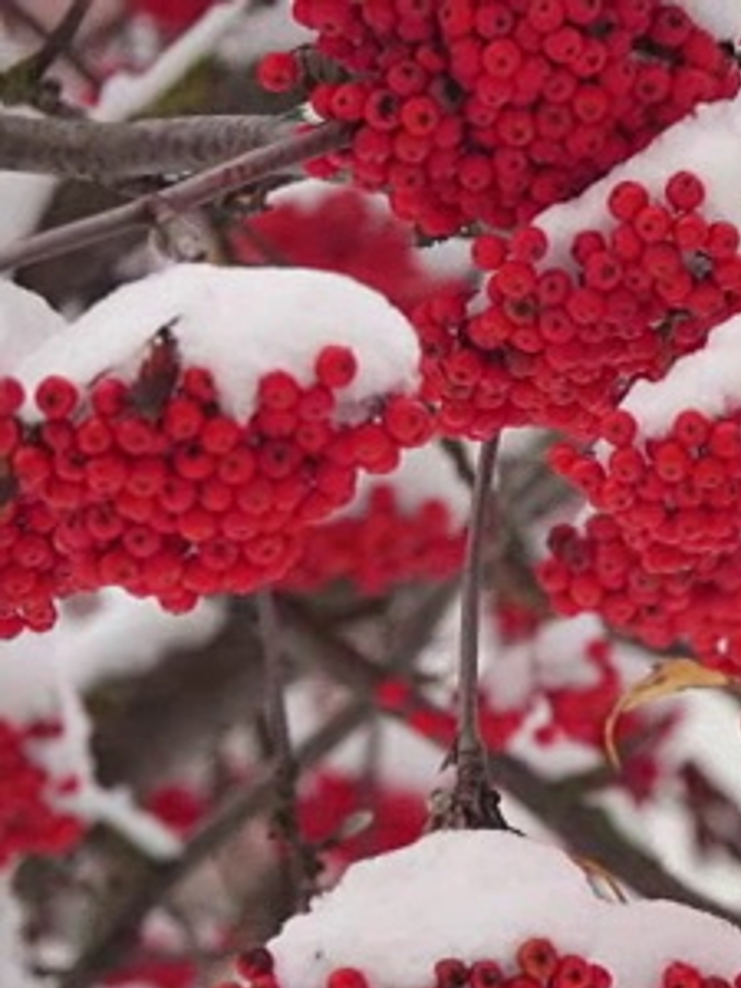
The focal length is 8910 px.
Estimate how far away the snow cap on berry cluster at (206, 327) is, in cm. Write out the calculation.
Edges: (22, 362), (420, 373)
Actual size ≈ 10.2 cm
Size in the image = √((420 − 22)² + (373 − 362)²) = 398 px
Depth = focal length × actual size / size in the image = 8910 × 10.2 / 398 = 228.3 cm
